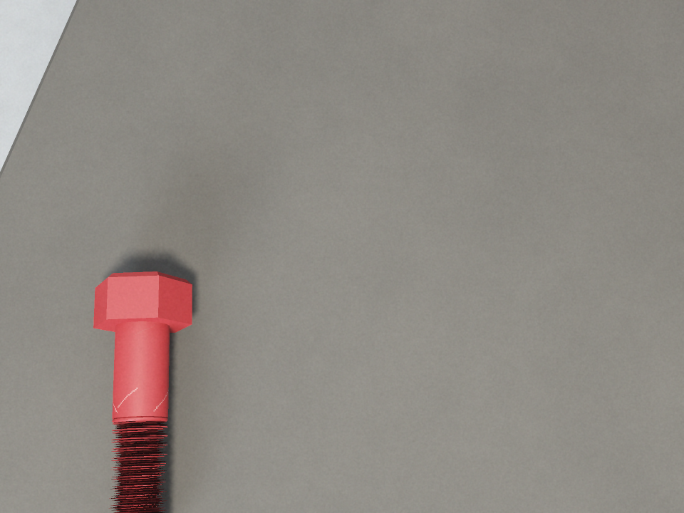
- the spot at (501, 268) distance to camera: 26 cm.
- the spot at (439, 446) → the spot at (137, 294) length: 10 cm.
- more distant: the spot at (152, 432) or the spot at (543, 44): The spot at (543, 44).
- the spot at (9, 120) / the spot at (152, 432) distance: 65 cm.
